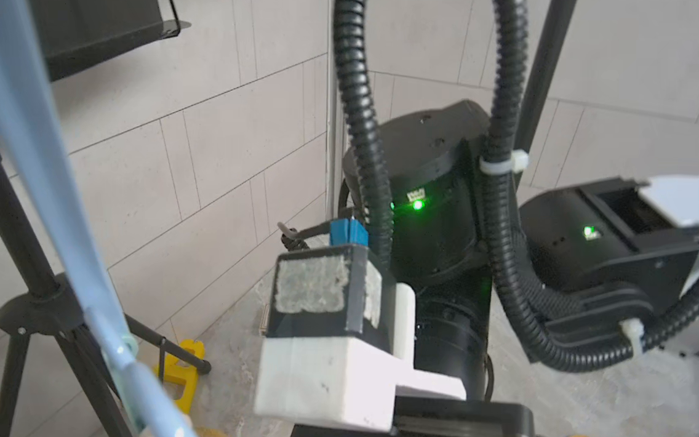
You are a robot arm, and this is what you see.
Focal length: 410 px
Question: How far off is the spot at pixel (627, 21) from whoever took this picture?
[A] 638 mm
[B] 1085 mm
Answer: A

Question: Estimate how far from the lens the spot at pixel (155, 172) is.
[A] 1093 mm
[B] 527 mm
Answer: B

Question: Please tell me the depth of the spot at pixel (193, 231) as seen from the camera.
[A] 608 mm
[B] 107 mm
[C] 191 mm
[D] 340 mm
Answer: A

